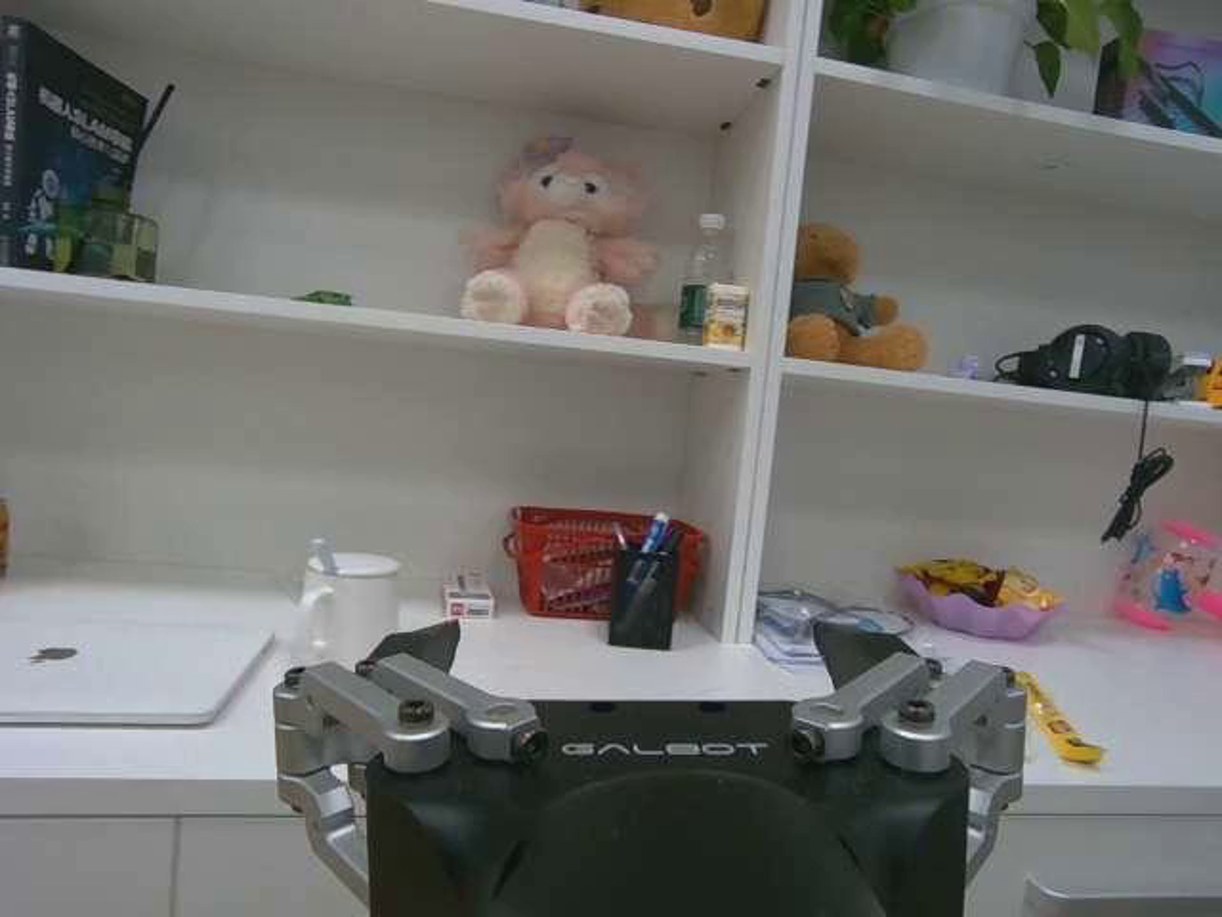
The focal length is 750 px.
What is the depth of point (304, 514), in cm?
103.1
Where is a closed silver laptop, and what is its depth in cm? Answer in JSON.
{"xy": [115, 669], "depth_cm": 61.0}
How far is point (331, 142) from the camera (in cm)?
99.5
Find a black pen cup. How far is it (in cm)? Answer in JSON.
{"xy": [640, 598], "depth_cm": 84.4}
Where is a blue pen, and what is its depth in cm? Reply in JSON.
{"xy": [653, 533], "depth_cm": 89.2}
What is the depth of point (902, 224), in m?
1.146
